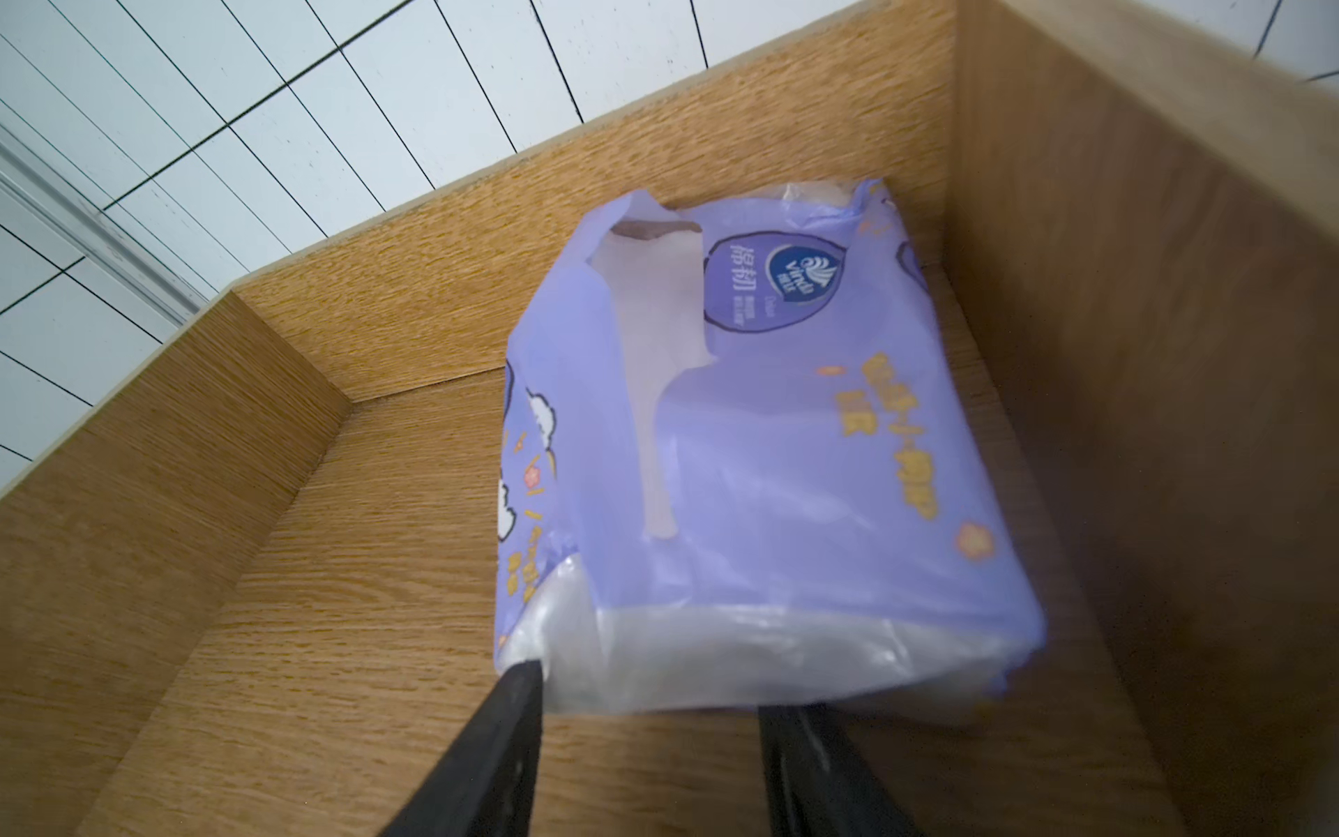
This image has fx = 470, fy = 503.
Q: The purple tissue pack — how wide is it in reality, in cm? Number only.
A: 9.4
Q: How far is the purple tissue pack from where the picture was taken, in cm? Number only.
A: 8.2
